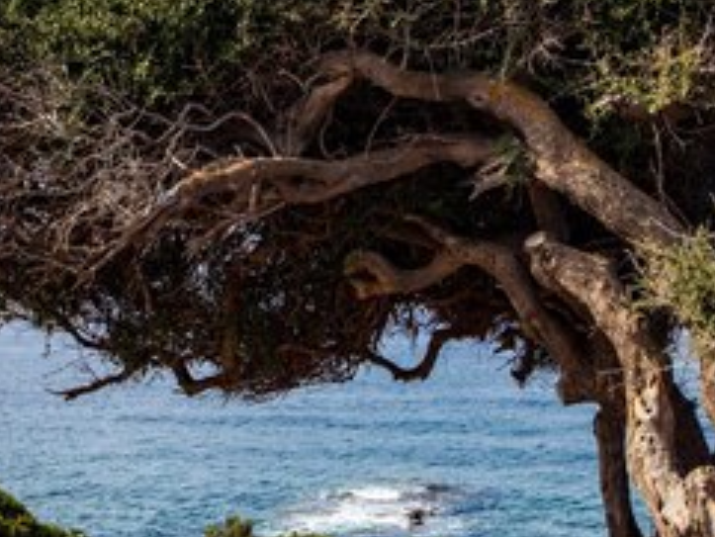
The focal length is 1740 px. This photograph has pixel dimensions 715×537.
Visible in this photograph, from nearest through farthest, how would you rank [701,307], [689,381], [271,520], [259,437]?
1. [701,307]
2. [689,381]
3. [271,520]
4. [259,437]

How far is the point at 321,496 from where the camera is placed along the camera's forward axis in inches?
1514

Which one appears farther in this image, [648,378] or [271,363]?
[271,363]

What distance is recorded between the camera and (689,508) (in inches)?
470

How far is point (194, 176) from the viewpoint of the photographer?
11.7 meters

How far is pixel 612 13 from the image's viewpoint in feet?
39.9

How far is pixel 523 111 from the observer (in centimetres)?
1230

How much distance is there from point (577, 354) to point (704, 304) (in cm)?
217

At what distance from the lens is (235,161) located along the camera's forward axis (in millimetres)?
11891

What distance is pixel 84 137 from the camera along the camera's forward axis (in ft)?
38.6

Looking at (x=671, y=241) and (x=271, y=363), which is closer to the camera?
(x=671, y=241)

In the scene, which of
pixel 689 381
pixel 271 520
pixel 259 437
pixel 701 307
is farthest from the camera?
pixel 259 437

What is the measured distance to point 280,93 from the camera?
1257cm

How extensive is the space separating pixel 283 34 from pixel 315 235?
1.93m

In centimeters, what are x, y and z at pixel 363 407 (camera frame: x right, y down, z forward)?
(21, 545, 6833)

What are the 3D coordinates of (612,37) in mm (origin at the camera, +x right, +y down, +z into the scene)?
(1778, -1620, 12258)

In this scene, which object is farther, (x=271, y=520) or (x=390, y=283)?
(x=271, y=520)

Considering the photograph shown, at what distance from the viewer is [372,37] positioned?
40.1 feet

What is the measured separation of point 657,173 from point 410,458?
35.9 meters

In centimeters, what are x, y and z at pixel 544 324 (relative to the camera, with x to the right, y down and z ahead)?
(140, 42, 1327)

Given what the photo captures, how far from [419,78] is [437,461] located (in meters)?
35.6

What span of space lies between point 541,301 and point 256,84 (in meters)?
2.84

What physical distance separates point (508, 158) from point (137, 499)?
2648 cm
